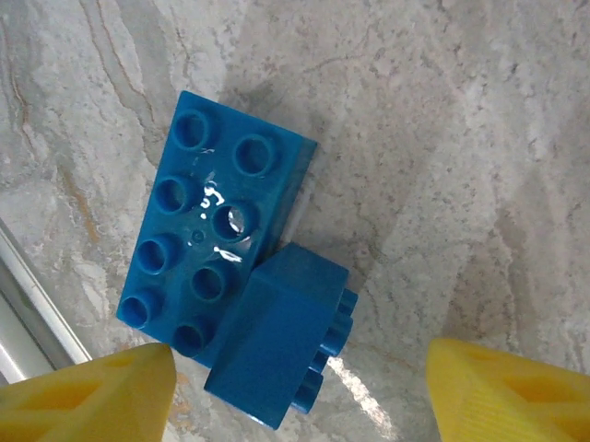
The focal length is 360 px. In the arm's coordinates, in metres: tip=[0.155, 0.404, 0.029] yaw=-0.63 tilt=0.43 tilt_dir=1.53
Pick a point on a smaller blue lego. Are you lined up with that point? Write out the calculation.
Smaller blue lego: pixel (281, 345)
Going straight down, the gripper lands at: (300, 357)
Offset right in the picture: about 0.001 m
Offset up in the picture: about 0.012 m
Picture right, in the arm's axes = (cos(yaw), sin(yaw)) = (cos(-0.63), sin(-0.63)) = (0.808, -0.589)
Picture up, in the arm's axes = (-sin(yaw), cos(yaw)) = (0.589, 0.808)
Move = offset right * picture right + offset up * picture up = 0.001 * (0.808, -0.589) + 0.012 * (0.589, 0.808) = (0.008, 0.009) m
Target = tip + move = (0.155, 0.404) + (0.008, 0.009) = (0.163, 0.413) m
Distance to move = sqrt(0.008^2 + 0.009^2) = 0.012 m
Lined up (within 0.02 m)? 0.012 < 0.02, so yes
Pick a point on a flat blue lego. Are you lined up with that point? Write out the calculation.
Flat blue lego: pixel (217, 231)
Going straight down, the gripper lands at: (300, 357)
Offset right in the picture: about -0.016 m
Offset up in the picture: about 0.034 m
Picture right, in the arm's axes = (cos(yaw), sin(yaw)) = (cos(-0.63), sin(-0.63)) = (0.808, -0.589)
Picture up, in the arm's axes = (-sin(yaw), cos(yaw)) = (0.589, 0.808)
Move = offset right * picture right + offset up * picture up = -0.016 * (0.808, -0.589) + 0.034 * (0.589, 0.808) = (0.007, 0.037) m
Target = tip + move = (0.155, 0.404) + (0.007, 0.037) = (0.162, 0.441) m
Distance to move = sqrt(0.007^2 + 0.037^2) = 0.038 m
Lined up (within 0.02 m)? 0.038 >= 0.02, so no
